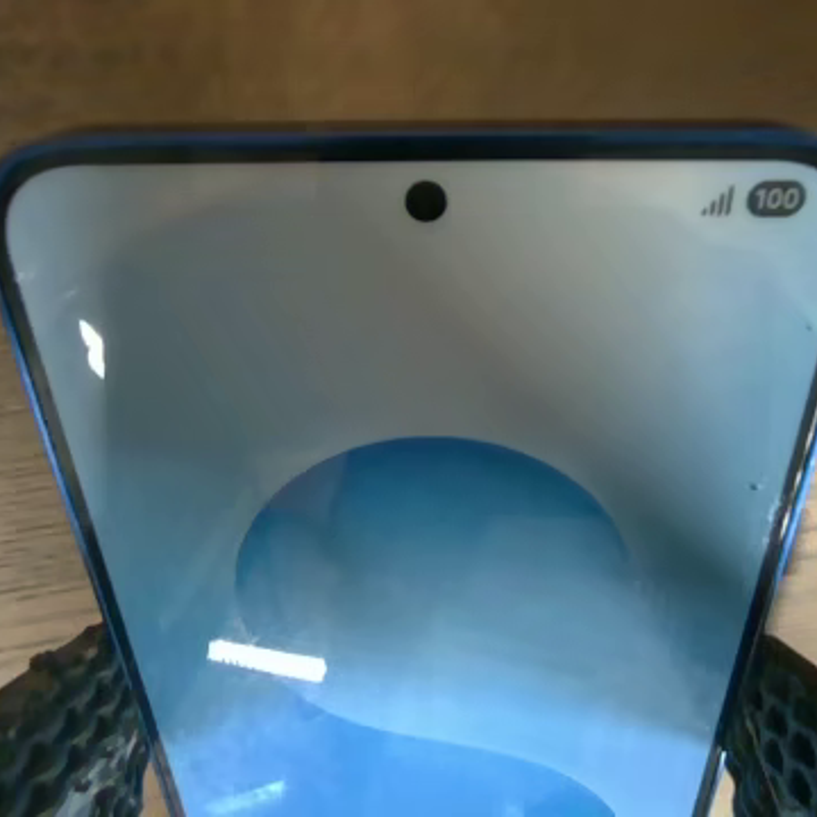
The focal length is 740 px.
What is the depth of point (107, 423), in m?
0.07
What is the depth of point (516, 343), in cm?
6.5
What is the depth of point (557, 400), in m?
0.07
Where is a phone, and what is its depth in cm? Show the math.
Pixel: (430, 364)
Endpoints: (55, 472), (809, 472)
Span in pixels = 809 - 55 = 754 px
True span ≈ 7.3 cm
Depth = focal length × true span / span in pixels = 740 × 7.3 / 754 = 7.2 cm
